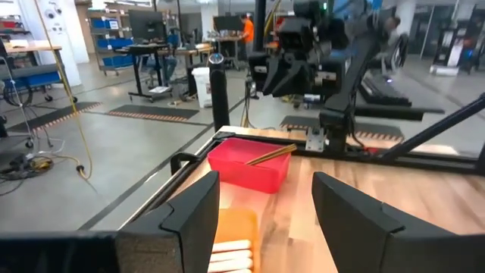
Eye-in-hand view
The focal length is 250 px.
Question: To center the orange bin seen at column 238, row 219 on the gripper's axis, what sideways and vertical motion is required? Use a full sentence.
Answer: You point straight at the orange bin seen at column 238, row 219 after moving 22mm to the left and 216mm down.

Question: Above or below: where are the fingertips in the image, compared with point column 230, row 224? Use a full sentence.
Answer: In the image, the fingertips are above point column 230, row 224.

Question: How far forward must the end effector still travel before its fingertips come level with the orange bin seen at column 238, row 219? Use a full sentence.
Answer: The approach depth from the fingertips to the orange bin seen at column 238, row 219 is about 248mm.

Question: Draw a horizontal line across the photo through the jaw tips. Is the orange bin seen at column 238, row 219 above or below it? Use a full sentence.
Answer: In the photo, the orange bin seen at column 238, row 219 is below the jaw tips.

